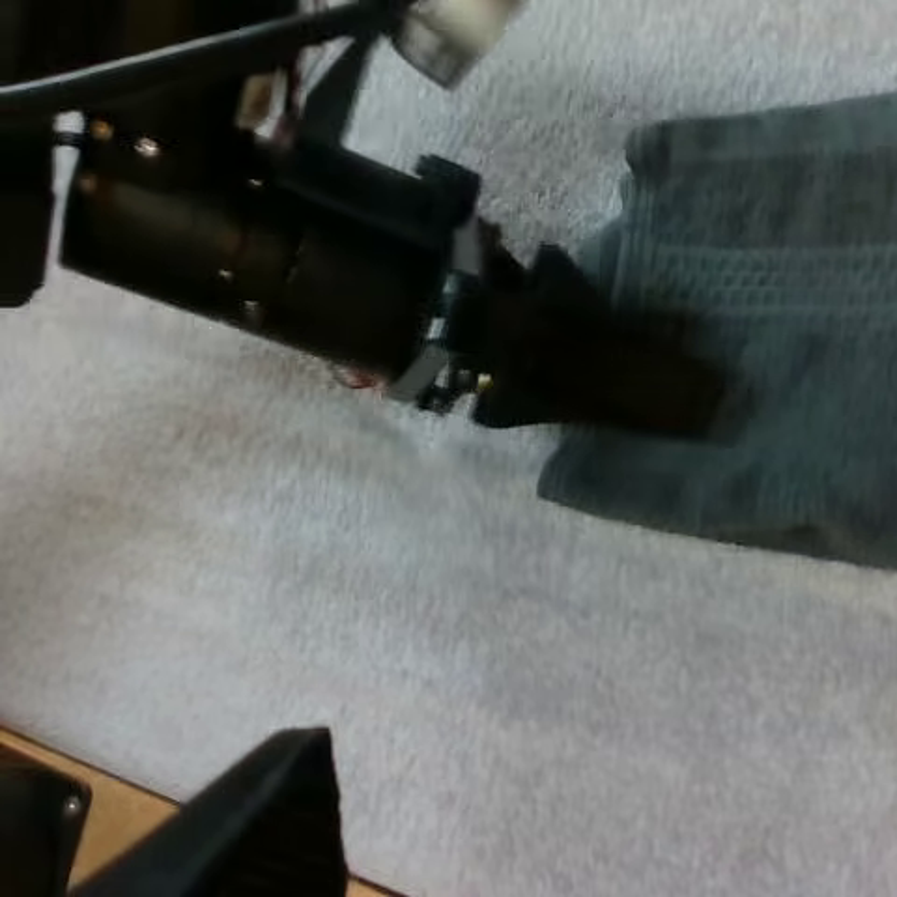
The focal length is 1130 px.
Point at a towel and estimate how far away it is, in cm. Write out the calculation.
Pixel: (845, 251)
Opposite edges: (768, 549), (843, 101)
Size in pixels = sqrt((843 - 768)**2 + (549 - 101)**2) = 454 px
Real size ~ 15.7 cm
Distance = focal length * real size / size in pixels = 1130 * 15.7 / 454 = 39.1 cm
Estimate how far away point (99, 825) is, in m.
0.49
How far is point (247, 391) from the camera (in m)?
0.51
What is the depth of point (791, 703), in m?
0.36
